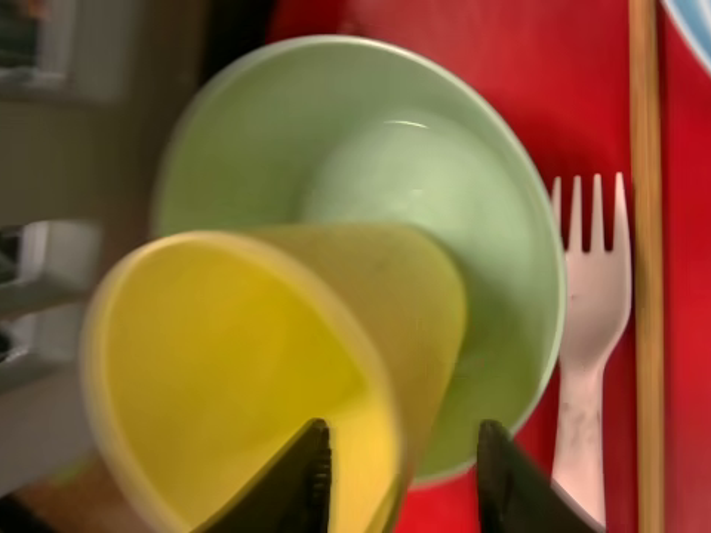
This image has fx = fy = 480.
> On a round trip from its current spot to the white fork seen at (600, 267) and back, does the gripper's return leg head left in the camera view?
yes
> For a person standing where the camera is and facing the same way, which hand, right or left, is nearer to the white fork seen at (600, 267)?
right
